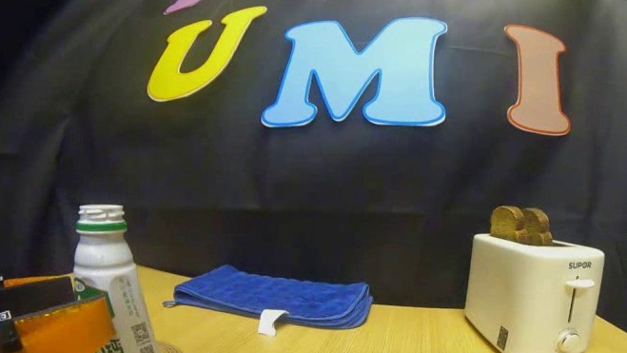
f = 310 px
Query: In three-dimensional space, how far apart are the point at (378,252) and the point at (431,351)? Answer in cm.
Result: approx 24.6 centimeters
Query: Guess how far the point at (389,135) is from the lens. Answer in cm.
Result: 54.3 centimeters, roughly.
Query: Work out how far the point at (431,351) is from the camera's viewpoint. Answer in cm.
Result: The camera is 30.0 centimeters from the point at (431,351).
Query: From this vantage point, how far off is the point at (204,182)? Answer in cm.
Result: Depth: 63.2 centimeters.
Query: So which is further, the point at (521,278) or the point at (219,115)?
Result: The point at (219,115) is deeper.
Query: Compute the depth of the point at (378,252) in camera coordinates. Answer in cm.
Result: I'd say 52.8 centimeters.
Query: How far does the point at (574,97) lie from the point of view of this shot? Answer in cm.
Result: Depth: 47.5 centimeters.
